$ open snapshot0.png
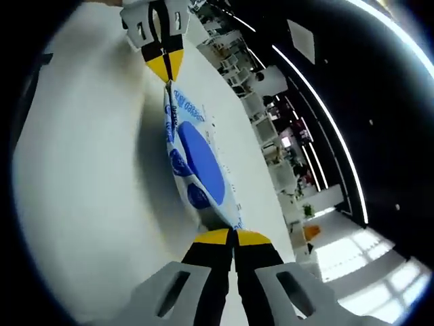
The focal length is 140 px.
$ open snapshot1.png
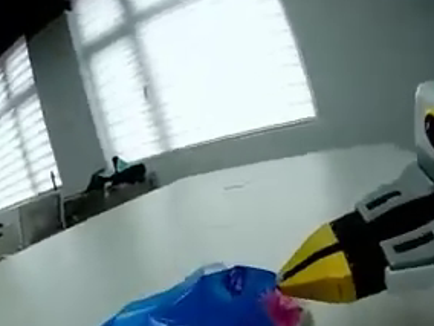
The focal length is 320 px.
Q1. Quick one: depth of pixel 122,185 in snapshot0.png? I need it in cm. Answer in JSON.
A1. {"result_cm": 10.5}

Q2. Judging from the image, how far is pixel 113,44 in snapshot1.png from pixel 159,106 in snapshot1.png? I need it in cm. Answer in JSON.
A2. {"result_cm": 77.7}

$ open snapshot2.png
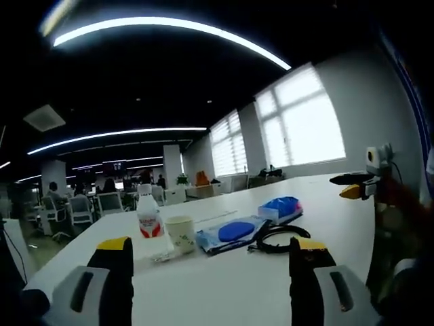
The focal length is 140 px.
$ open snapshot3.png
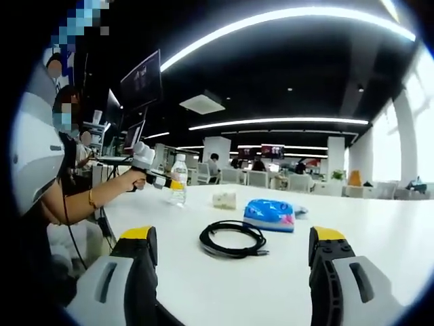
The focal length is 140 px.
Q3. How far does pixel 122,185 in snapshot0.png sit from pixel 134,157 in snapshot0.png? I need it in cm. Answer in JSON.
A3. {"result_cm": 3.6}

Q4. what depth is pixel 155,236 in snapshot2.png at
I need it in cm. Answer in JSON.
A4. {"result_cm": 27.3}

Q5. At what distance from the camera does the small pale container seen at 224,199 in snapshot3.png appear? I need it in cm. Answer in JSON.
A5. {"result_cm": 50.2}

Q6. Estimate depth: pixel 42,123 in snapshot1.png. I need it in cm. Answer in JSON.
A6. {"result_cm": 315.0}

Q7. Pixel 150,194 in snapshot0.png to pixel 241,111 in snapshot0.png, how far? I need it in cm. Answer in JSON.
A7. {"result_cm": 78.7}

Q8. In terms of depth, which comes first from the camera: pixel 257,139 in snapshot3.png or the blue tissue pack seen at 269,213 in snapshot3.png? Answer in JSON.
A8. {"result": "blue tissue pack seen at 269,213 in snapshot3.png"}

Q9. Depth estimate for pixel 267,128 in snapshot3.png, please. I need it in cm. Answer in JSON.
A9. {"result_cm": 483.5}

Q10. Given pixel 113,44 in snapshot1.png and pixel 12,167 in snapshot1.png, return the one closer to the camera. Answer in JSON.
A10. {"result": "pixel 113,44 in snapshot1.png"}

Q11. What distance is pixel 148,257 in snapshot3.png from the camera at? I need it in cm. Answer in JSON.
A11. {"result_cm": 6.5}

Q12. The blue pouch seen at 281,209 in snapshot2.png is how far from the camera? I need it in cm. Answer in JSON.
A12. {"result_cm": 40.0}

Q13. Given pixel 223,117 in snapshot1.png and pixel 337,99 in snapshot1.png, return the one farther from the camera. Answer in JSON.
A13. {"result": "pixel 223,117 in snapshot1.png"}

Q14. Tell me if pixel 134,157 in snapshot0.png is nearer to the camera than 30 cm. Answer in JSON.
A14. {"result": true}

